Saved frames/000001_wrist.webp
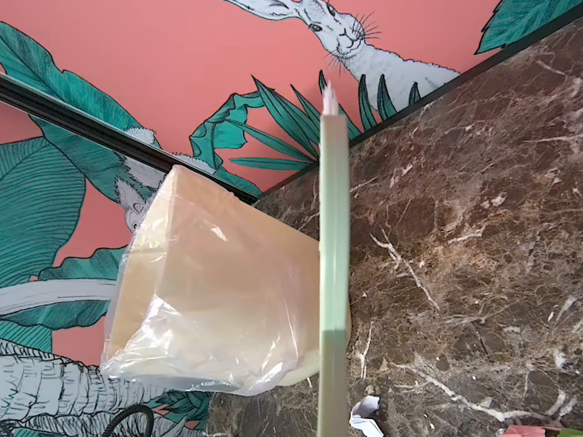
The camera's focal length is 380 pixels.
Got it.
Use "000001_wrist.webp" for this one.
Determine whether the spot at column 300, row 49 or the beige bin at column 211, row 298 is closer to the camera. the beige bin at column 211, row 298
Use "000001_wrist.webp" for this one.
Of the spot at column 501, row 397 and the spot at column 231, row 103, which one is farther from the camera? the spot at column 231, row 103
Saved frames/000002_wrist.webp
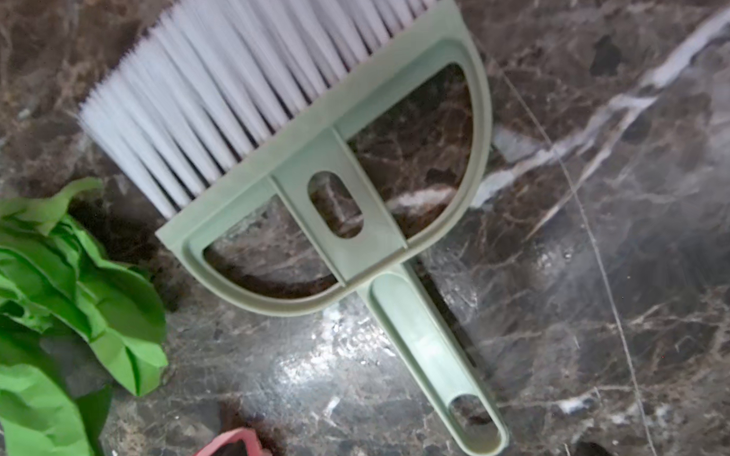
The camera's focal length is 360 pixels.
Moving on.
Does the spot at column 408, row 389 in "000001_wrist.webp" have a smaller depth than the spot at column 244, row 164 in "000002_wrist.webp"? no
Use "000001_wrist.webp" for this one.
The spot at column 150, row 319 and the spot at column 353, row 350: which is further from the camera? the spot at column 353, row 350
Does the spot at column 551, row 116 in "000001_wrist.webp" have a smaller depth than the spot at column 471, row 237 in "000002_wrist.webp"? no
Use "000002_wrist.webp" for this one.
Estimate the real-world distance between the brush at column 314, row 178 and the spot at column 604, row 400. 0.127m
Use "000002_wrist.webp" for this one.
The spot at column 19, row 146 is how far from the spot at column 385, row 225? 0.120m
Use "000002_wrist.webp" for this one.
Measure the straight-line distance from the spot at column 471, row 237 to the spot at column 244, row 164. 0.072m
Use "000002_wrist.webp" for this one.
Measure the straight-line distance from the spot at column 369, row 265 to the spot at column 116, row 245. 0.090m
